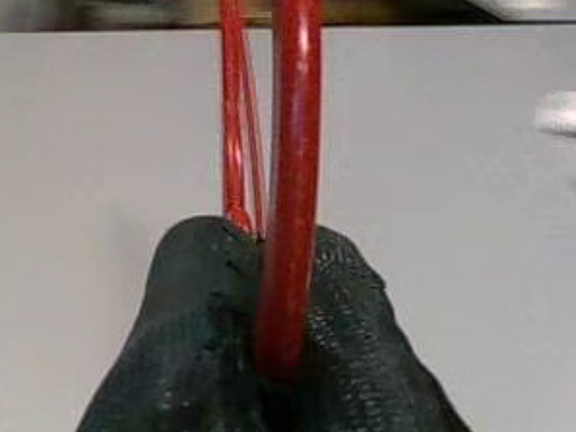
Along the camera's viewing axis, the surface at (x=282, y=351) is 66 mm out.
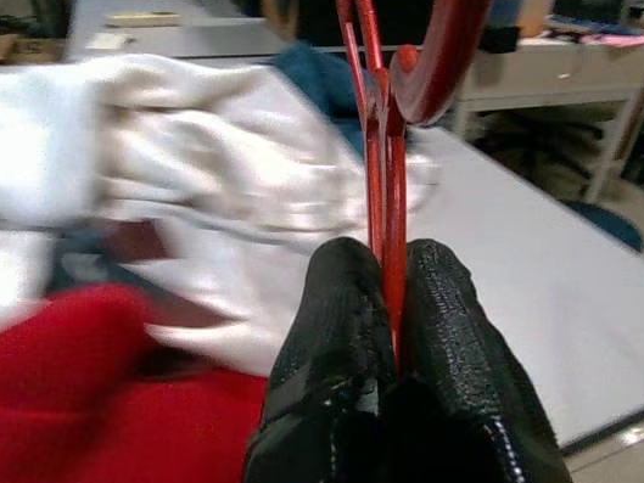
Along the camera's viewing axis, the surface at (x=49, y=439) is 129 mm out.
